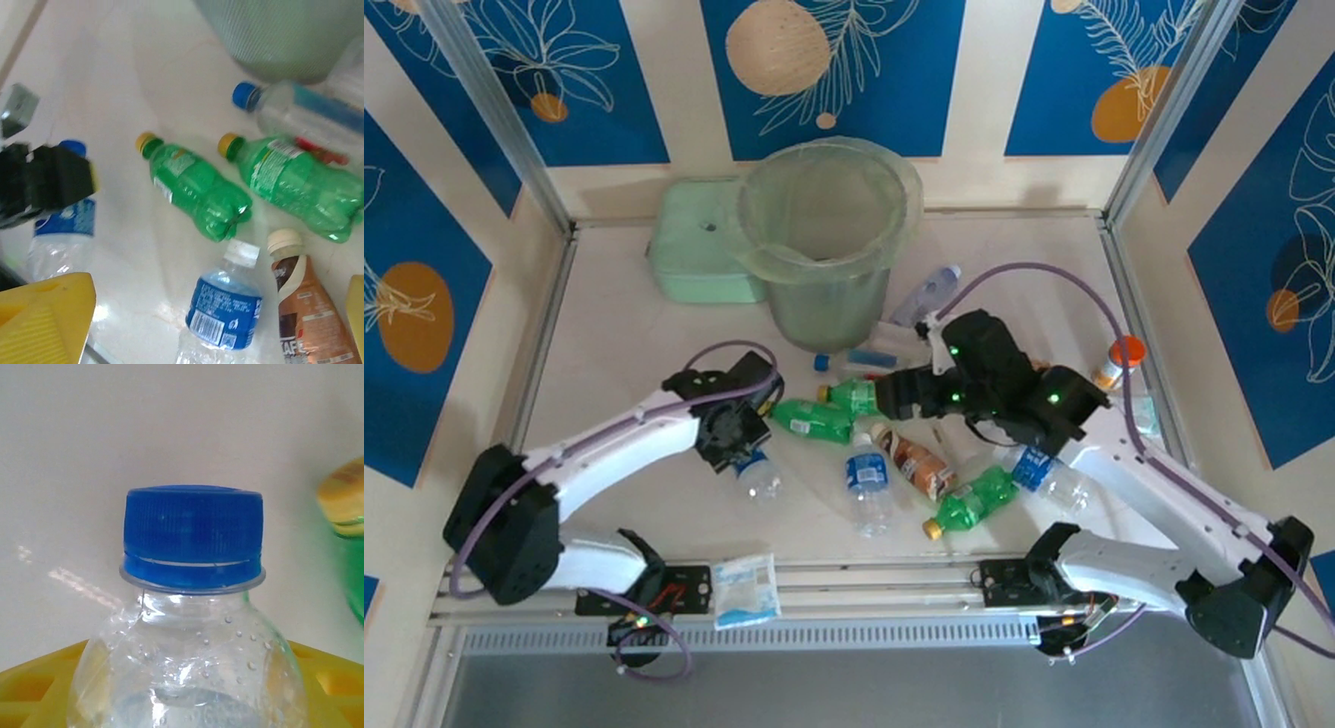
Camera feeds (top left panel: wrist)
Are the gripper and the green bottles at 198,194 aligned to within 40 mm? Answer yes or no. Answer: no
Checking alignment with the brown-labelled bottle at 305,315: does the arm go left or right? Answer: right
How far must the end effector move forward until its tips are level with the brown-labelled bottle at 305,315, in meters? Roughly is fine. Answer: 0.10
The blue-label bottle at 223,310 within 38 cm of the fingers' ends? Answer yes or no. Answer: yes
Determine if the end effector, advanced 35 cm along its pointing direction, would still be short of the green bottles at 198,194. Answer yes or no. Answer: no
